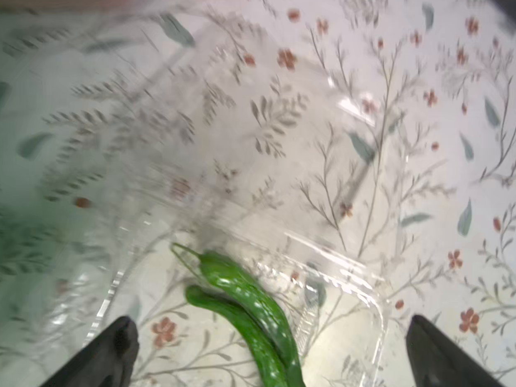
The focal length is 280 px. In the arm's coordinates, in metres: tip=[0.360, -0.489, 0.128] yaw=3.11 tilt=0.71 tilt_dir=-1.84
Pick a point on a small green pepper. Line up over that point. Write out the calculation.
Small green pepper: at (225, 276)
Going straight down, the gripper lands at: (240, 284)
Gap right in the picture ≈ -0.010 m
Gap up in the picture ≈ 0.005 m
Picture right, in the arm's axes = (cos(yaw), sin(yaw)) = (cos(3.11), sin(3.11)) = (-1.000, 0.032)
Picture up, in the arm's axes = (-sin(yaw), cos(yaw)) = (-0.032, -1.000)
Move = gap right * picture right + gap up * picture up = -0.010 * (-1.000, 0.032) + 0.005 * (-0.032, -1.000) = (0.010, -0.005) m
New position = tip + move = (0.360, -0.489) + (0.010, -0.005) = (0.370, -0.494) m
Length of the move = sqrt(0.010^2 + (-0.005)^2) = 0.011 m
Lined up before the move (within 0.02 m)? 0.011 < 0.02, so yes
